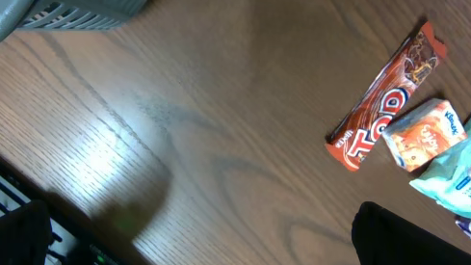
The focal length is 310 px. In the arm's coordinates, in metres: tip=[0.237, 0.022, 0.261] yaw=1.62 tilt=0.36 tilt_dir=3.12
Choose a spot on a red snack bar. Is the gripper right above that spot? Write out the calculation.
Red snack bar: at (420, 54)
Going straight down, the gripper lands at: (193, 113)
Gap right in the image: about 0.243 m
Gap up in the image: about 0.071 m
Image right, in the arm's axes = (cos(yaw), sin(yaw)) = (cos(1.62), sin(1.62)) = (-0.049, 0.999)
Image up, in the arm's axes = (-sin(yaw), cos(yaw)) = (-0.999, -0.049)
Move = gap right * image right + gap up * image up = 0.243 * (-0.049, 0.999) + 0.071 * (-0.999, -0.049) = (-0.083, 0.239) m
Goal = tip + move = (0.237, 0.022) + (-0.083, 0.239) = (0.154, 0.261) m
Distance to move = sqrt((-0.083)^2 + 0.239^2) = 0.253 m
Lined up (within 0.02 m)? 0.253 >= 0.02, so no
